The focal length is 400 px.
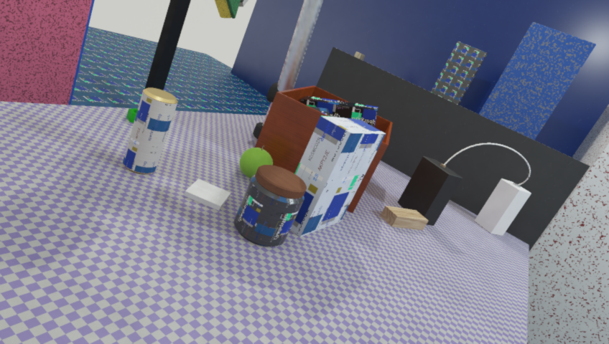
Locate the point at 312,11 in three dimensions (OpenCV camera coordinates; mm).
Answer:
(18, -381, 946)

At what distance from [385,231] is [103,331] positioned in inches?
24.03

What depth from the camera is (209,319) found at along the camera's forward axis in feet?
1.415

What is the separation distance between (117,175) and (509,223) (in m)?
1.079

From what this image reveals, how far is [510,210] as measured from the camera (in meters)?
1.164

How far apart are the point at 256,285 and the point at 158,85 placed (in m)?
2.489

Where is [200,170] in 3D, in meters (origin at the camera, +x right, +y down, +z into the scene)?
(-0.197, -0.002, 0.754)

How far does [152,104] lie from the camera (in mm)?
605

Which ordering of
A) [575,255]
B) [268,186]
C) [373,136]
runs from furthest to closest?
[575,255]
[373,136]
[268,186]

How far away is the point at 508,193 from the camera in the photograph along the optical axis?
115.8cm

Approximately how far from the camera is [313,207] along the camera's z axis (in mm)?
663

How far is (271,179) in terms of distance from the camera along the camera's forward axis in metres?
0.578

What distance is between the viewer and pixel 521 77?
200.7 cm

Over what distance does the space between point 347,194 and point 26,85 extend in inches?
73.05

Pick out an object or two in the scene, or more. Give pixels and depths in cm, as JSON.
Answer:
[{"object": "tile", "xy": [207, 194], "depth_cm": 66.4}, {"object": "block", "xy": [403, 218], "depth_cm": 90.7}, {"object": "box", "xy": [333, 170], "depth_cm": 64.1}, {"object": "jar", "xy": [270, 206], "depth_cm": 57.5}]

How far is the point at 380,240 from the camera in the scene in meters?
0.808

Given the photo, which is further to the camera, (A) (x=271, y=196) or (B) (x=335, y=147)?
(B) (x=335, y=147)

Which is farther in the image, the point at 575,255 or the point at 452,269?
the point at 575,255
